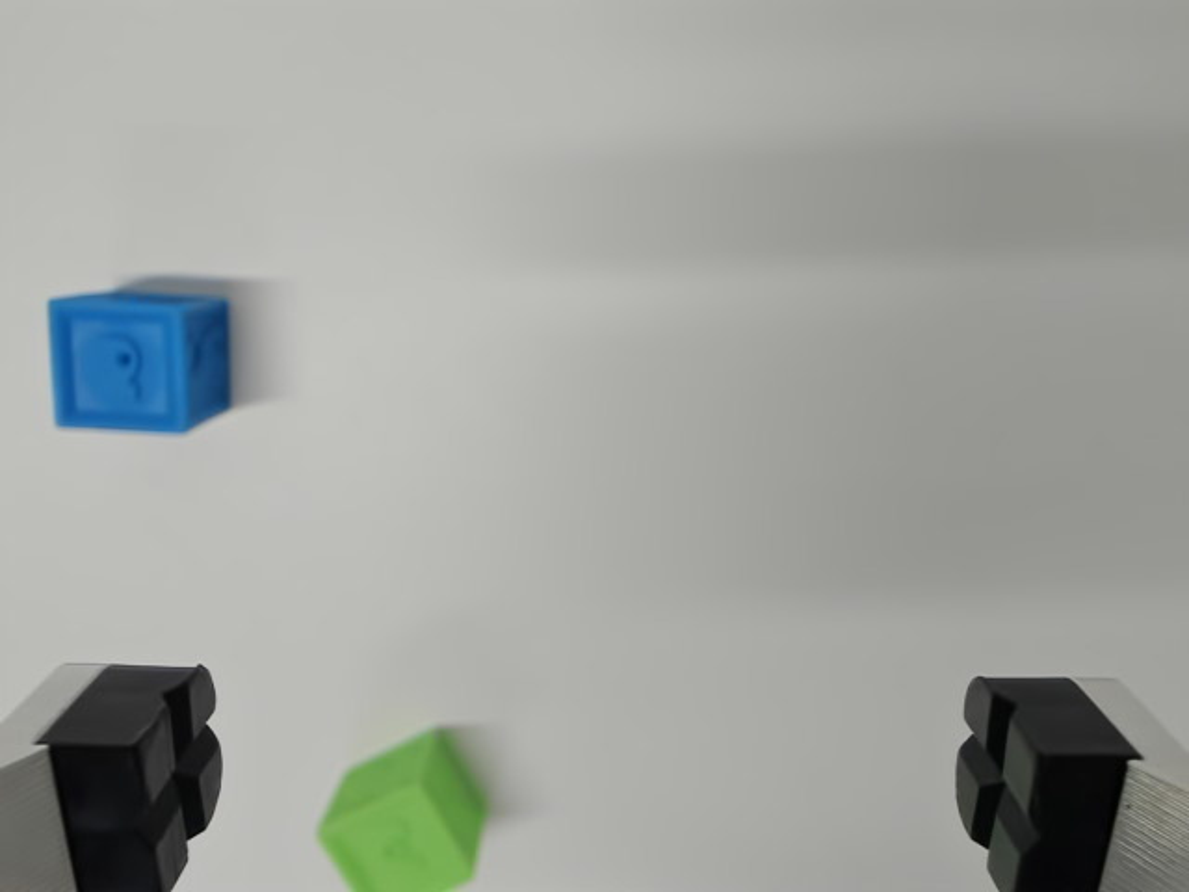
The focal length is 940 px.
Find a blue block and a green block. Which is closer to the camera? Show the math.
Blue block: pixel (140, 359), depth: about 38.8 cm
Green block: pixel (404, 818), depth: about 43.1 cm
Comparison: 38.8 < 43.1
Closer: blue block
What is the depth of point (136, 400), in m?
0.39
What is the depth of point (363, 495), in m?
0.45
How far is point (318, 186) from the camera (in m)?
0.42
